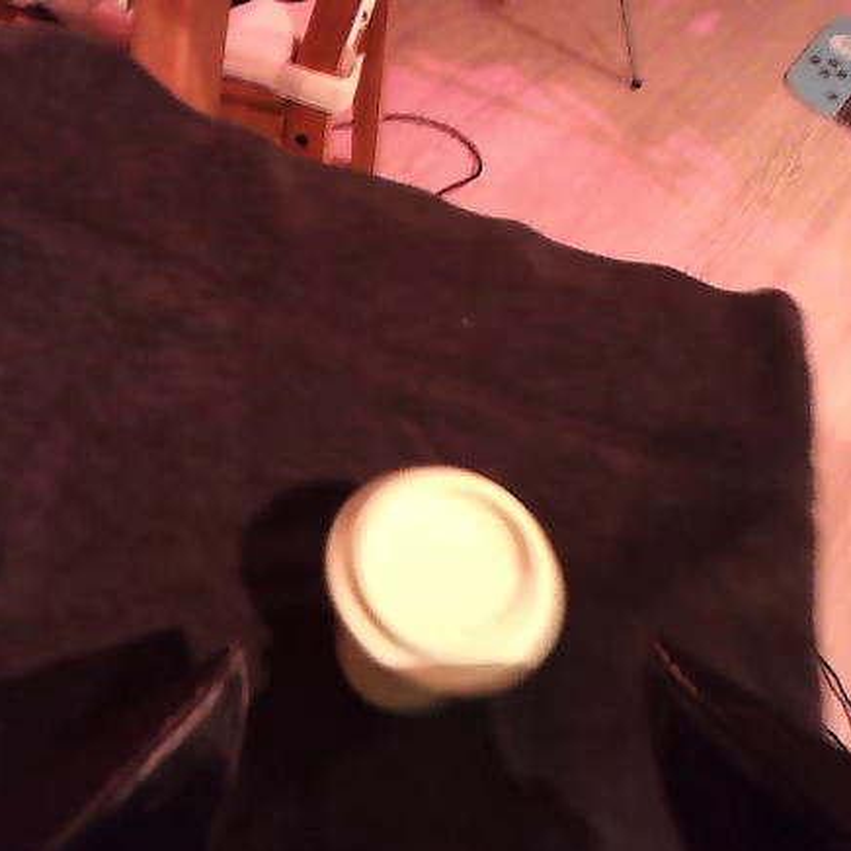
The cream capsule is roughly 3.6 centimeters across.
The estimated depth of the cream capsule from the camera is 13.2 centimeters.
